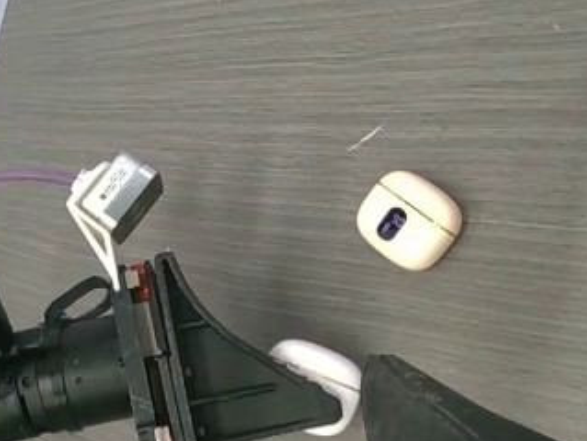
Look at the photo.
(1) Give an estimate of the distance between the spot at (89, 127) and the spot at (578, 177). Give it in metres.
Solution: Close to 0.372 m.
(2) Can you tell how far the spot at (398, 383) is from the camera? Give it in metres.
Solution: Close to 0.130 m.
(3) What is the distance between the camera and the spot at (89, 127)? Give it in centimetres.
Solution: Its depth is about 58.3 cm.
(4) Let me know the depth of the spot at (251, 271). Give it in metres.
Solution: Maybe 0.463 m.
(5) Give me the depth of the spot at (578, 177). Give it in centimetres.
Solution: Around 37.6 cm.
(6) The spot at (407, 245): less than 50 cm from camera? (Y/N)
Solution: Y
